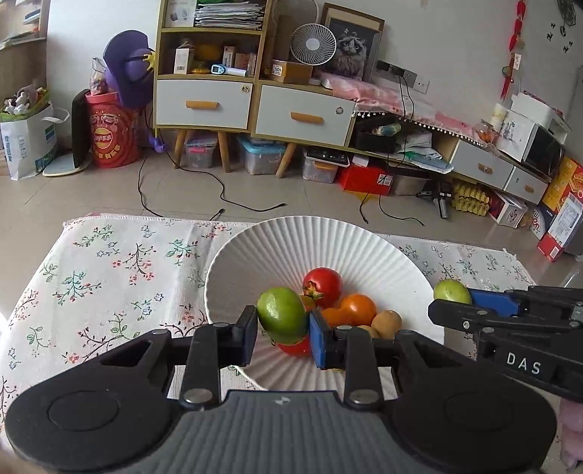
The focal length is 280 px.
Of the two, the surface at 164,402 and the surface at 486,59, the farther is the surface at 486,59.
Of the two, the surface at 73,260 and the surface at 255,143, the farther is the surface at 255,143.
Of the two, the surface at 227,20 and the surface at 385,147, the farther is the surface at 385,147.
